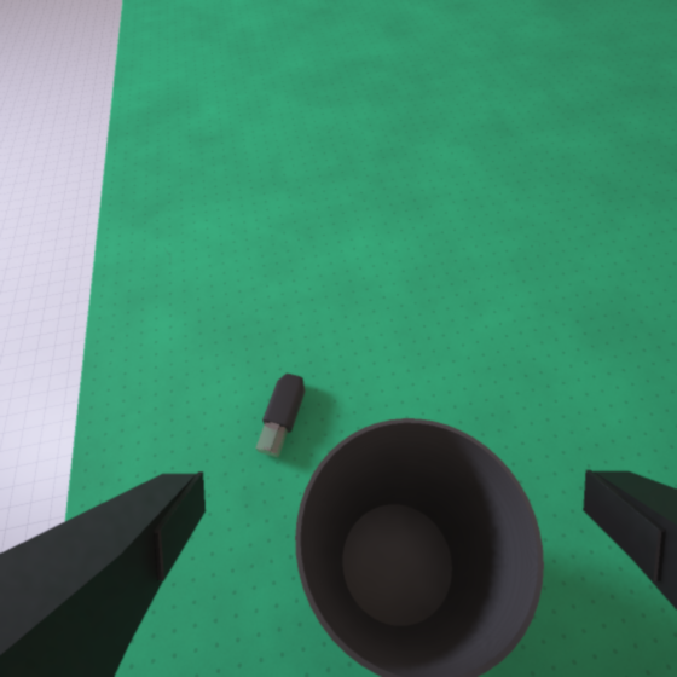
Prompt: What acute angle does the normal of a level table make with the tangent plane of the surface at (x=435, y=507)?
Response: Around 7 degrees.

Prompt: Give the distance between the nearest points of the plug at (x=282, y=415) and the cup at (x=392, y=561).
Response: Around 4.9 cm.

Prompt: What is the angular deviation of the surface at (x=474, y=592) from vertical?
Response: Around 7 degrees.

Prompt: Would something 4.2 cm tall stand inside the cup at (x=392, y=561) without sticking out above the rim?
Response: Yes.

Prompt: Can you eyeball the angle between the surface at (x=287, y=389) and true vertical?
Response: Around 90 degrees.

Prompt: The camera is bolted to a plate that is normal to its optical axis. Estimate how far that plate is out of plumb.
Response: Around 58 degrees.

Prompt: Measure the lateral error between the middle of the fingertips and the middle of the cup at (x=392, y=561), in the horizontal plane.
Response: Around 1.0 cm.

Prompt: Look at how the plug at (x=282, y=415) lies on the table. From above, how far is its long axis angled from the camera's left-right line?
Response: Around 75 degrees.

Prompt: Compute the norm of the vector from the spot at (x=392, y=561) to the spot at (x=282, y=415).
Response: Around 9.0 cm.

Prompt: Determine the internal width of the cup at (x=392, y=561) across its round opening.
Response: Around 7.1 cm.

